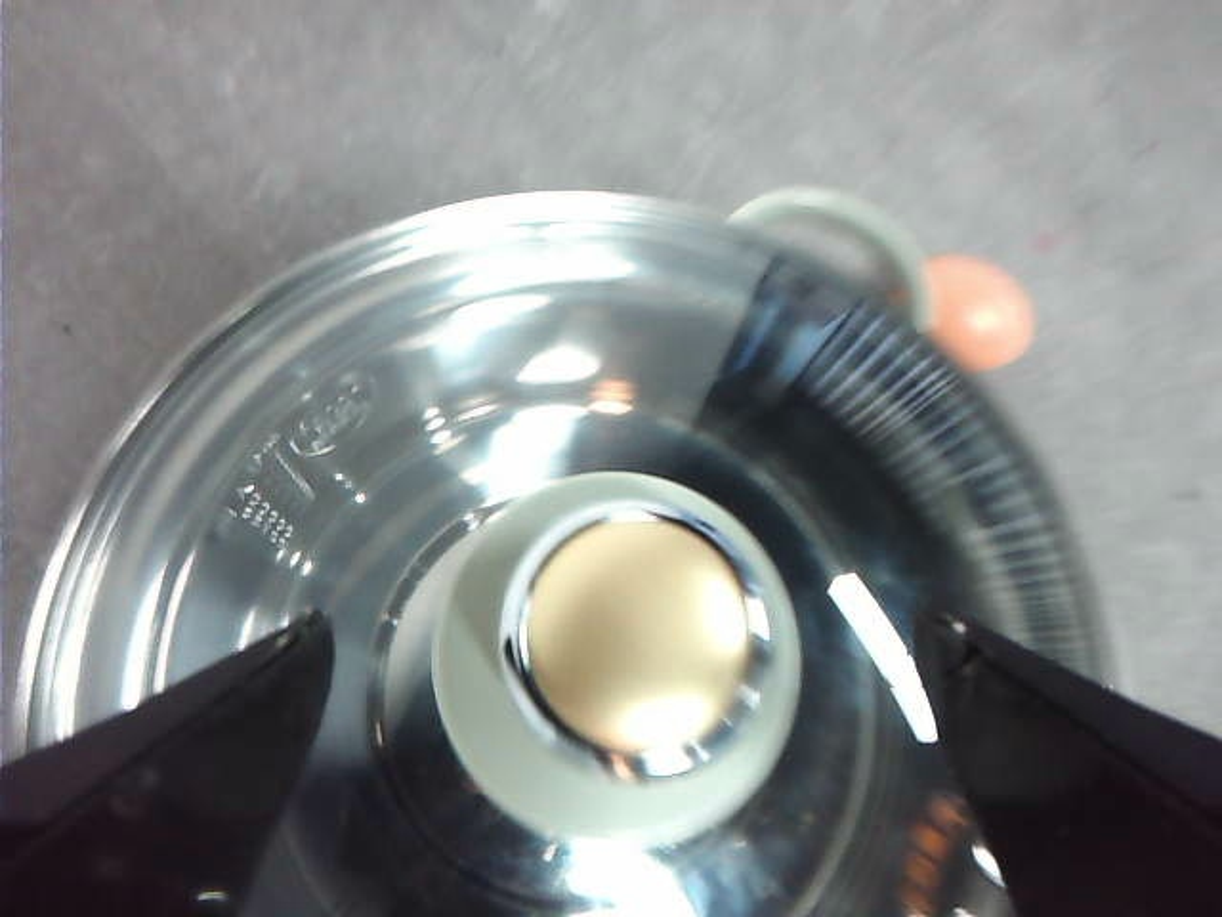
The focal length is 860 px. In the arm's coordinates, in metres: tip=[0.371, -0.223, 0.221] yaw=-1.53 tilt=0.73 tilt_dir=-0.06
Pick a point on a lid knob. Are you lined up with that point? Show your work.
Lid knob: at (621, 652)
Spot straight below the gripper: (617, 648)
Gap right in the picture: about 0.001 m
Gap up in the picture: about -0.001 m
Picture right, in the arm's axes = (cos(yaw), sin(yaw)) = (cos(-1.53), sin(-1.53)) = (0.041, -0.999)
Picture up, in the arm's axes = (-sin(yaw), cos(yaw)) = (0.999, 0.041)
Move = gap right * picture right + gap up * picture up = 0.001 * (0.041, -0.999) + (-0.001) * (0.999, 0.041) = (-0.001, -0.001) m
Target = tip + move = (0.371, -0.223) + (-0.001, -0.001) = (0.370, -0.224) m
Distance to move = sqrt((-0.001)^2 + (-0.001)^2) = 0.001 m
Lined up (within 0.02 m)? 0.001 < 0.02, so yes
